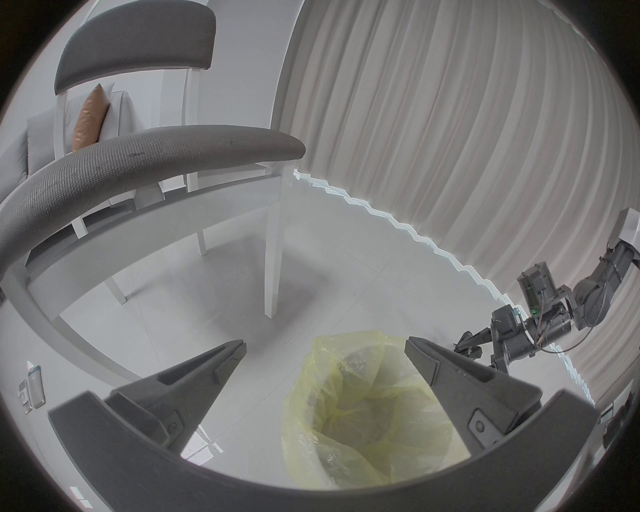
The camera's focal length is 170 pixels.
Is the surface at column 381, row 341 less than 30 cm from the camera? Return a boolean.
True
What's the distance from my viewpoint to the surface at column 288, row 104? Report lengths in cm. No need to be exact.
138 cm
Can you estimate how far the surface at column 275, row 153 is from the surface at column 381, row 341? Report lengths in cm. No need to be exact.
28 cm
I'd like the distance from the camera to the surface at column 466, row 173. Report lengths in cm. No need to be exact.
85 cm
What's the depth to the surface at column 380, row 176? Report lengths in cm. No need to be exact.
121 cm
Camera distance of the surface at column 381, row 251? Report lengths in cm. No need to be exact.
91 cm
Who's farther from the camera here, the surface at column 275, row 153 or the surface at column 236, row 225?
The surface at column 236, row 225
